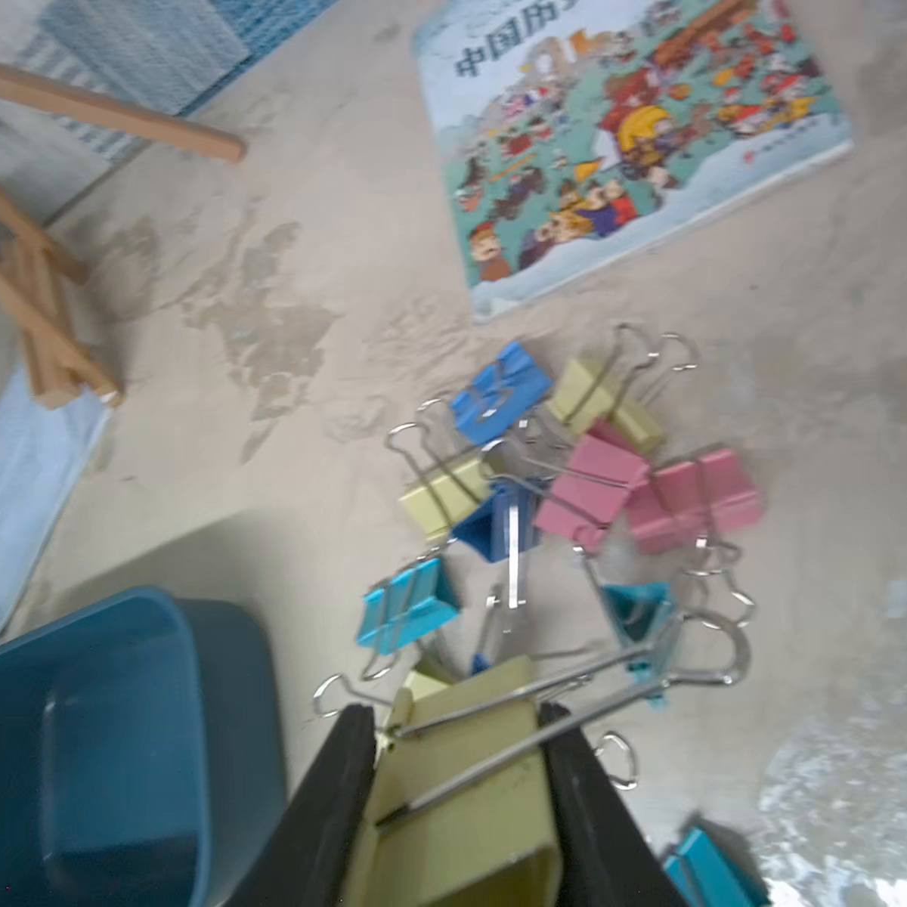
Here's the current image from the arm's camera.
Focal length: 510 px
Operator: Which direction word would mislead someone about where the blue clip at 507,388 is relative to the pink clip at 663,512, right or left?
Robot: right
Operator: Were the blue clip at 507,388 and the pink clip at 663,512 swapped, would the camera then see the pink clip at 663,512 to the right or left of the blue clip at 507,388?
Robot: left
